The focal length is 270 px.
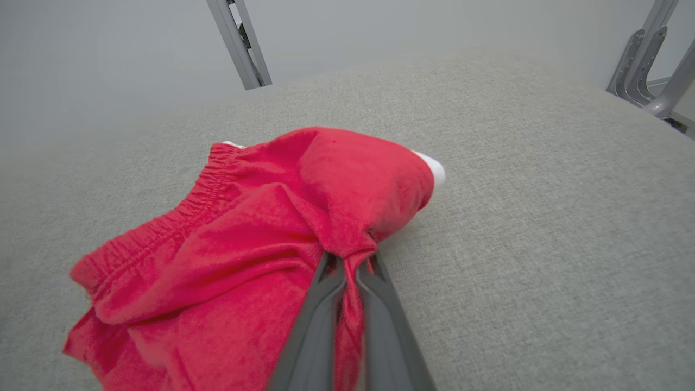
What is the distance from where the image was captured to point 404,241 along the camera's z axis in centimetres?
15.2

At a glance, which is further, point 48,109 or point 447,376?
point 48,109

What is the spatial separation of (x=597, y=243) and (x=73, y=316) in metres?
0.291

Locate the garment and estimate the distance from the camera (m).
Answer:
[245,239], 0.115 m

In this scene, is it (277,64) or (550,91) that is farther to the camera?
(277,64)

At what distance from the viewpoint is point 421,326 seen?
12.2 cm

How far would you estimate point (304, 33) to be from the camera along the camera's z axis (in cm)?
57.8

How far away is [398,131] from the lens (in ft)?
0.730

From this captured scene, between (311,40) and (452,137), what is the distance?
53.0cm

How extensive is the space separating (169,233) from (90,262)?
38 millimetres

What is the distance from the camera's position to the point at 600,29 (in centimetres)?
63.6

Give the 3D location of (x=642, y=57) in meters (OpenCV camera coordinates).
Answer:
(0.797, -0.431, 0.669)

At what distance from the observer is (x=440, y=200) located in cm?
16.7

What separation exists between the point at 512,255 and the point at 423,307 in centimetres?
5.4

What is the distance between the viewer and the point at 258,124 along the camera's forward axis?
26.7 centimetres

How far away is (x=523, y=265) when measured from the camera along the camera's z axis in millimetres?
132

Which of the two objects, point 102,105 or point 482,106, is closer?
point 482,106

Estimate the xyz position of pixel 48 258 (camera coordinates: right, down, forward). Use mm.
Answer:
(-213, 30, 182)
